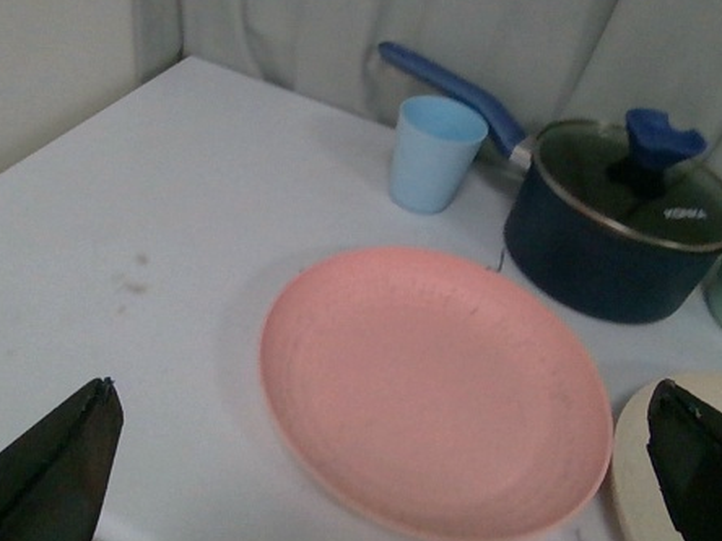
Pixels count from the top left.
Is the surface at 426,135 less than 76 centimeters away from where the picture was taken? Yes.
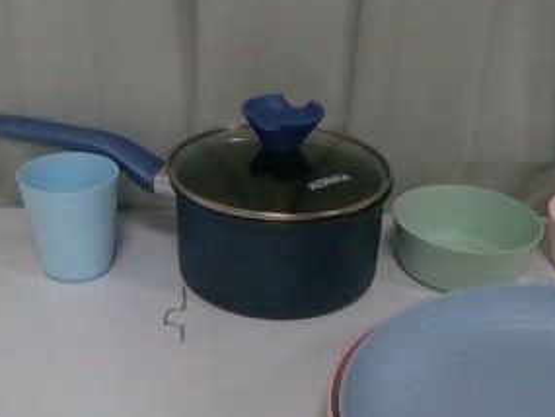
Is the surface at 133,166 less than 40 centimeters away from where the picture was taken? No.
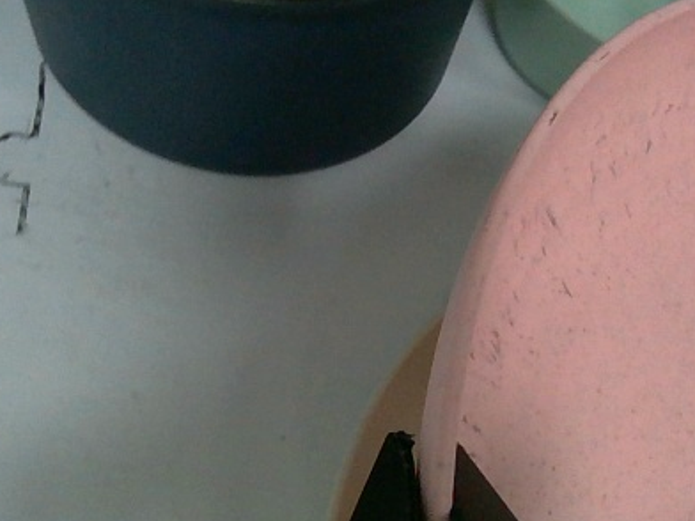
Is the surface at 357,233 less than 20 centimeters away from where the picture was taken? No.
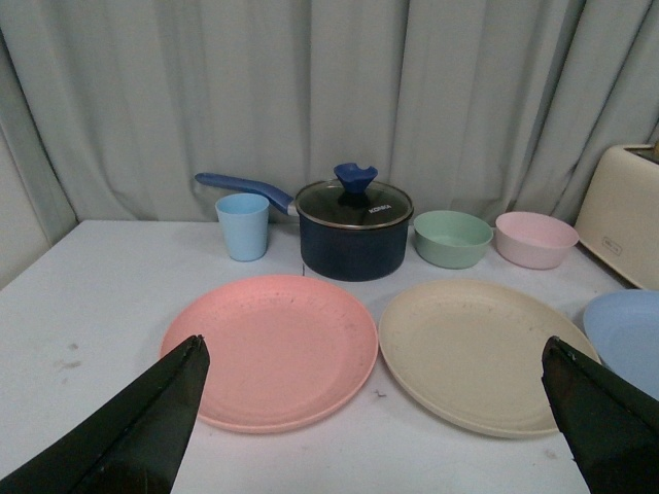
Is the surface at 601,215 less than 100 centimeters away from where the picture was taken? Yes.
